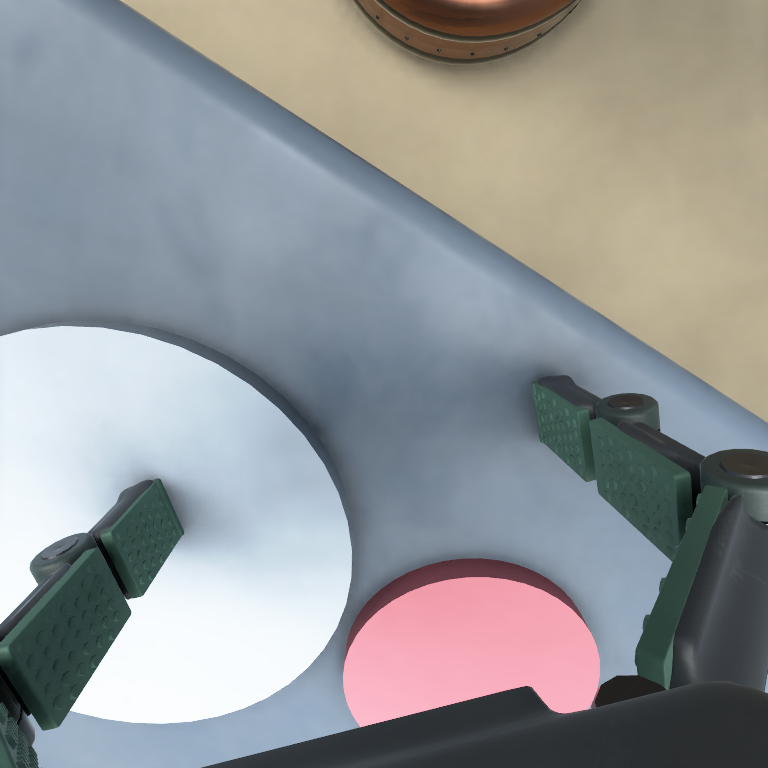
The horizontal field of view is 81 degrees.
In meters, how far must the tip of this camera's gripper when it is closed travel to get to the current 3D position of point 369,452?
0.008

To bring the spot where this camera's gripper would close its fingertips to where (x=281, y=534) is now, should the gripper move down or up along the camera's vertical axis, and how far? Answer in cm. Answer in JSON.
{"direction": "down", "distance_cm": 3.0}

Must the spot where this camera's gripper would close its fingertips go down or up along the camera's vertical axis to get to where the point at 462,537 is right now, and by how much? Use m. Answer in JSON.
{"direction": "down", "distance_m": 0.035}

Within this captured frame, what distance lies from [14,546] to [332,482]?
0.416 feet

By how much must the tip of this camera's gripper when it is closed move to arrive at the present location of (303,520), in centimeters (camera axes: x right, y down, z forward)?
(-1.9, 2.4, 0.2)

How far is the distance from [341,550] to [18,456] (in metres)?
0.12

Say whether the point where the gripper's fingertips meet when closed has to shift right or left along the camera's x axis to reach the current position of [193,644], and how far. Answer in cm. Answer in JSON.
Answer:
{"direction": "left", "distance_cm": 6.8}

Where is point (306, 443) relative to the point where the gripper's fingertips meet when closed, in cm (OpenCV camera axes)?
(-1.6, -0.6, -0.7)

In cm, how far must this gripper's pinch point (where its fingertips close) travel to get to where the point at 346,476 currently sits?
1.3

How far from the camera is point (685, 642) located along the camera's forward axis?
0.06 meters

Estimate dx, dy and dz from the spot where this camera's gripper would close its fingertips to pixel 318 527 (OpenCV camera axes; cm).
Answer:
(-1.4, 2.7, 0.3)

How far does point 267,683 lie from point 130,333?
6.17 inches

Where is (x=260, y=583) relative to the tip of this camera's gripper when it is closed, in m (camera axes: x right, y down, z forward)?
(-0.038, 0.051, 0.011)

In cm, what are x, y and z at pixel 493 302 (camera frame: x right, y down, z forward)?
(3.8, -2.8, 15.6)

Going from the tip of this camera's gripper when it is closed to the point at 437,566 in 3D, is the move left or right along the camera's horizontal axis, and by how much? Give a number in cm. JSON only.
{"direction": "right", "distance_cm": 3.3}

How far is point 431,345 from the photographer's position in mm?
160

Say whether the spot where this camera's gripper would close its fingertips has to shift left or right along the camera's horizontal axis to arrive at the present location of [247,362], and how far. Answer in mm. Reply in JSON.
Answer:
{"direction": "left", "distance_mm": 38}

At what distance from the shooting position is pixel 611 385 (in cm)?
16.5

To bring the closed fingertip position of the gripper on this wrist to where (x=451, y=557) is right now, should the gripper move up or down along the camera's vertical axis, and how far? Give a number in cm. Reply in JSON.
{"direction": "down", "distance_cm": 4.5}

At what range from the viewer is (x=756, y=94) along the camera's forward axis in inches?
34.45
